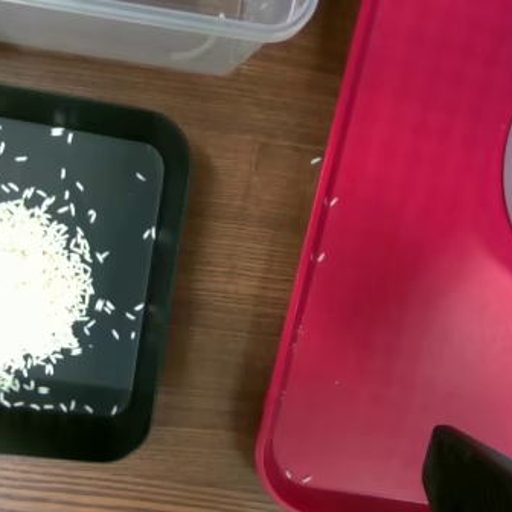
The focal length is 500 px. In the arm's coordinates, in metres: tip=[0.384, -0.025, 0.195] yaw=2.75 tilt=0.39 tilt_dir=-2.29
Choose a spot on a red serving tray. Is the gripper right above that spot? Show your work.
Red serving tray: at (421, 348)
Going straight down, the gripper lands at: (143, 302)
Offset right in the image ≈ 0.183 m
Offset up in the image ≈ -0.034 m
Image right, in the arm's axes = (cos(yaw), sin(yaw)) = (cos(2.75), sin(2.75)) = (-0.924, 0.382)
Image up, in the arm's axes = (-sin(yaw), cos(yaw)) = (-0.382, -0.924)
Move = offset right × image right + offset up × image up = 0.183 × (-0.924, 0.382) + (-0.034) × (-0.382, -0.924) = (-0.156, 0.101) m
Goal = tip + move = (0.384, -0.025) + (-0.156, 0.101) = (0.228, 0.076) m
Distance to move = √((-0.156)² + 0.101²) = 0.186 m
Lined up (within 0.02 m)? 0.186 ≥ 0.02, so no
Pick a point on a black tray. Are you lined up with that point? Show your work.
Black tray: at (130, 139)
Going straight down, the gripper lands at: (143, 302)
Offset right in the image ≈ -0.008 m
Offset up in the image ≈ 0.094 m
Image right, in the arm's axes = (cos(yaw), sin(yaw)) = (cos(2.75), sin(2.75)) = (-0.924, 0.382)
Image up, in the arm's axes = (-sin(yaw), cos(yaw)) = (-0.382, -0.924)
Move = offset right × image right + offset up × image up = -0.008 × (-0.924, 0.382) + 0.094 × (-0.382, -0.924) = (-0.029, -0.090) m
Goal = tip + move = (0.384, -0.025) + (-0.029, -0.090) = (0.355, -0.115) m
Distance to move = √((-0.029)² + (-0.090)²) = 0.095 m
Lined up (within 0.02 m)? 0.095 ≥ 0.02, so no
